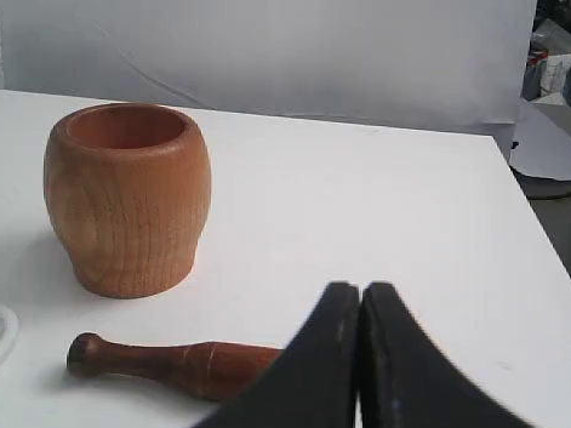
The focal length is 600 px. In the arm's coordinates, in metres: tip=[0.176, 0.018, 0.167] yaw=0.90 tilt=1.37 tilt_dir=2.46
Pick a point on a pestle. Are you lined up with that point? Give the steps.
Pestle: at (171, 365)
Going straight down, the gripper lands: below the picture
Error right in the picture ≈ -0.080 m
Error up in the picture ≈ 0.146 m
Picture right, in the arm's axes = (cos(yaw), sin(yaw)) = (cos(0.90), sin(0.90)) = (0.622, 0.783)
Picture up, in the arm's axes = (-sin(yaw), cos(yaw)) = (-0.783, 0.622)
Move = error right × picture right + error up × picture up = -0.080 × (0.622, 0.783) + 0.146 × (-0.783, 0.622) = (-0.164, 0.028) m
New position = tip + move = (0.176, 0.018) + (-0.164, 0.028) = (0.012, 0.046) m
Distance to move = √((-0.164)² + 0.028²) = 0.166 m
Lined up (within 0.02 m)? 0.166 ≥ 0.02, so no
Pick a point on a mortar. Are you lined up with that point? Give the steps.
Mortar: at (126, 199)
Going straight down, the gripper lands: below the picture
Error right in the picture ≈ -0.124 m
Error up in the picture ≈ 0.222 m
Picture right, in the arm's axes = (cos(yaw), sin(yaw)) = (cos(0.90), sin(0.90)) = (0.622, 0.783)
Picture up, in the arm's axes = (-sin(yaw), cos(yaw)) = (-0.783, 0.622)
Move = error right × picture right + error up × picture up = -0.124 × (0.622, 0.783) + 0.222 × (-0.783, 0.622) = (-0.251, 0.041) m
New position = tip + move = (0.176, 0.018) + (-0.251, 0.041) = (-0.075, 0.059) m
Distance to move = √((-0.251)² + 0.041²) = 0.254 m
Lined up (within 0.02 m)? 0.254 ≥ 0.02, so no
